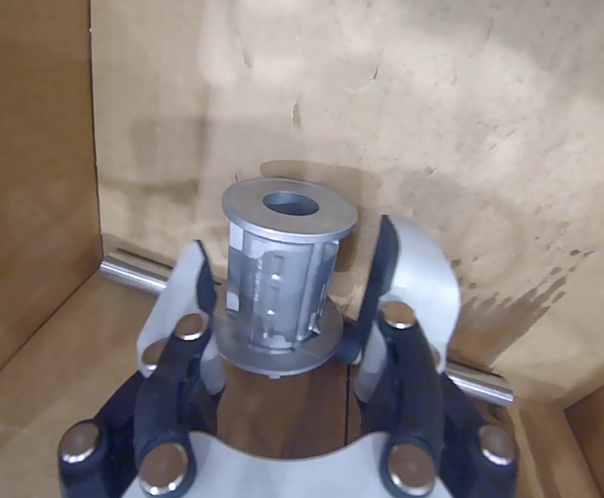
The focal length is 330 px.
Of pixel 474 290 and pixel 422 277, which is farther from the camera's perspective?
pixel 474 290

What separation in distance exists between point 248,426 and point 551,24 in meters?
0.181

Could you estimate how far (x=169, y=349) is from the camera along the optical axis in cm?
8.0

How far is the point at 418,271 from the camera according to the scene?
0.098 metres

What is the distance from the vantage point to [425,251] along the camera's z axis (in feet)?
0.336

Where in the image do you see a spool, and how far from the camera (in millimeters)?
(279, 284), 111 millimeters

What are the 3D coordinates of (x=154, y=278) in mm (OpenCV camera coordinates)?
(-75, 17, 168)

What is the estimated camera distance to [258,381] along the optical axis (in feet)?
0.522

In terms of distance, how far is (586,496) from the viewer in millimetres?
164

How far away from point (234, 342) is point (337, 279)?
6.1 cm

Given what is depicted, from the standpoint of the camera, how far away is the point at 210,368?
85 mm

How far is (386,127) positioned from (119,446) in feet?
0.385

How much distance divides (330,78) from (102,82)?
0.284ft

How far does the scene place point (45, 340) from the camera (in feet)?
0.466

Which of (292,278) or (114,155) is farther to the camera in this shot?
(114,155)

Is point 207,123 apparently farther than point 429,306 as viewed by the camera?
Yes

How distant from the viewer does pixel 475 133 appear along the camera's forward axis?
4.46 inches

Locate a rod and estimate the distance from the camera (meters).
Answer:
(131,270), 0.168 meters

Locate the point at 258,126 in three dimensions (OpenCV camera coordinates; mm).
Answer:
(-17, -45, 124)
